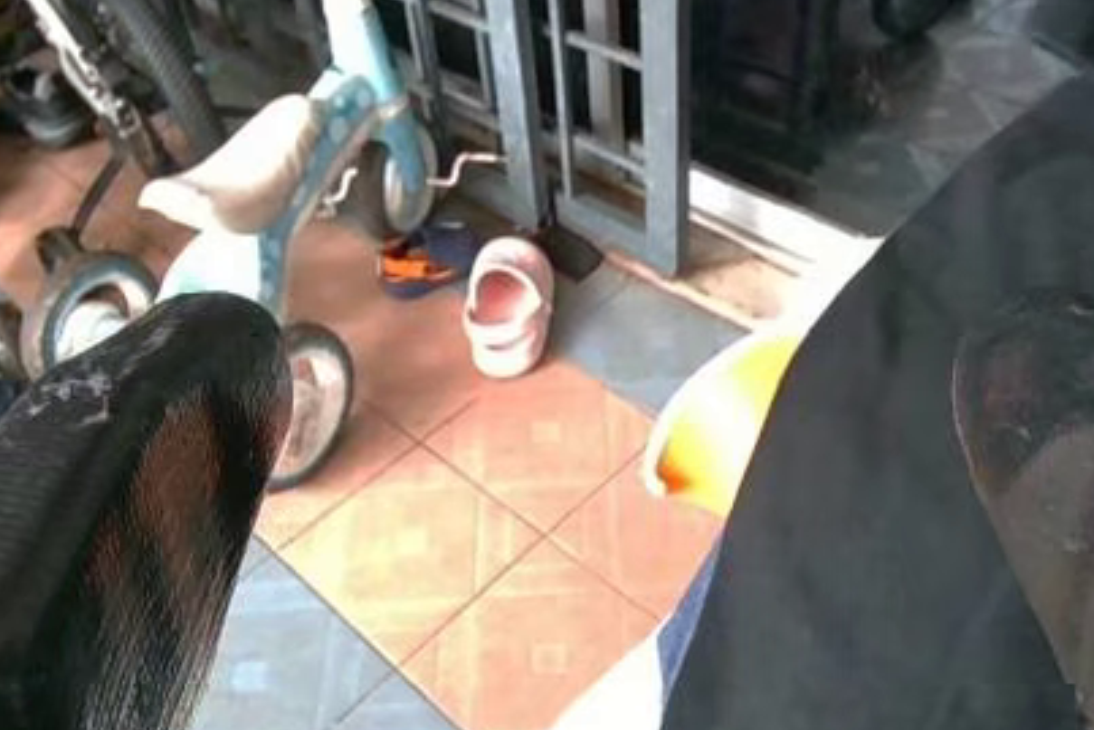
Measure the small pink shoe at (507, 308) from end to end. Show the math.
Real size: about 14.7 cm
Endpoints: (497, 375), (519, 241)
Size in pixels = sqrt((519 - 497)^2 + (375 - 241)^2) = 136 px
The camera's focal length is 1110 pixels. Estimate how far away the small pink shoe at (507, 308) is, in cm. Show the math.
Depth = focal length * real size / size in pixels = 1110 * 14.7 / 136 = 120.0 cm
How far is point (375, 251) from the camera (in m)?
1.335
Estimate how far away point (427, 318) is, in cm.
126.6
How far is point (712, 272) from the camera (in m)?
1.253
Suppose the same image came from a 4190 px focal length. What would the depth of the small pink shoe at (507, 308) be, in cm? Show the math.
Depth = focal length * real size / size in pixels = 4190 * 14.7 / 136 = 452.9 cm
